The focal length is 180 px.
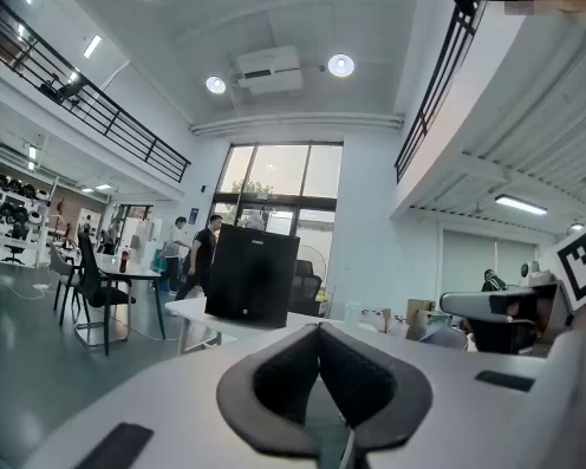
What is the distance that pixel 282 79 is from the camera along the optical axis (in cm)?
345.2

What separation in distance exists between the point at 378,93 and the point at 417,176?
10.998 feet

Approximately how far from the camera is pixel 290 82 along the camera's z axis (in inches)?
138.44

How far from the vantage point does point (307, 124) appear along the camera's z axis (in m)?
4.36

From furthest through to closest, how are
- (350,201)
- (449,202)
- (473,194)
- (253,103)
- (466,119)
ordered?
(253,103) → (350,201) → (449,202) → (473,194) → (466,119)

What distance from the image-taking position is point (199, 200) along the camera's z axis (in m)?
4.84

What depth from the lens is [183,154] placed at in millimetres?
4922

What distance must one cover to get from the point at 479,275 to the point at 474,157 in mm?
3022

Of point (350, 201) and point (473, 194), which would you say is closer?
point (473, 194)

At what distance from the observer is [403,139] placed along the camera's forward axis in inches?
135.17

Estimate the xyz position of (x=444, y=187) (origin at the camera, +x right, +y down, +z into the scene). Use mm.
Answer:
(2422, -793, 2217)

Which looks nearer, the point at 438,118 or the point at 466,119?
the point at 466,119

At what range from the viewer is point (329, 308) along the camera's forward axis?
336.0cm

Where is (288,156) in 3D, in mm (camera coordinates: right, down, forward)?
(-150, -2195, 4813)

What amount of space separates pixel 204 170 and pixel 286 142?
256.0cm

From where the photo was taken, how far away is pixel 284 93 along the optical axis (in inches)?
171.73

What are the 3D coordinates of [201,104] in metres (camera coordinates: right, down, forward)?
(-3.014, -4.087, 4.728)

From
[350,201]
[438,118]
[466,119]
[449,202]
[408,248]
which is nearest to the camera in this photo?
[466,119]

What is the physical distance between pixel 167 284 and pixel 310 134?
5179 millimetres

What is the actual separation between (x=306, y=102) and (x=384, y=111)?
214.1cm

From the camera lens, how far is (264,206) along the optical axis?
462.0cm

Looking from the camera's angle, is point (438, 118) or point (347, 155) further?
point (347, 155)

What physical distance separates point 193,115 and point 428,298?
803.2 cm
